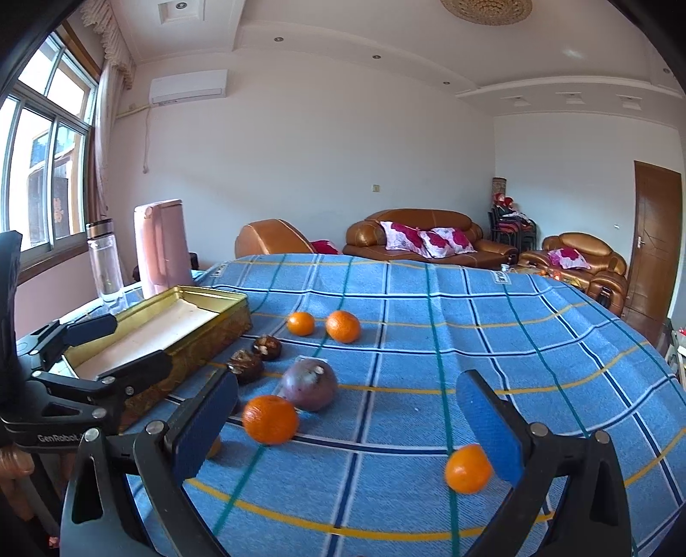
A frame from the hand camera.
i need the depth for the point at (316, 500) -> approx. 13.4 centimeters
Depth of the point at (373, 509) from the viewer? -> approx. 12.5 centimeters
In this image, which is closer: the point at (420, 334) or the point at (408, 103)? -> the point at (420, 334)
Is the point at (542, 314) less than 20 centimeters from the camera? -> no
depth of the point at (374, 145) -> approx. 283.2 centimeters
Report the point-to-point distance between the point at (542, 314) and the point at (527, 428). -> approx. 40.8 centimeters
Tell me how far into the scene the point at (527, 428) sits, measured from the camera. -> approx. 5.8 centimeters
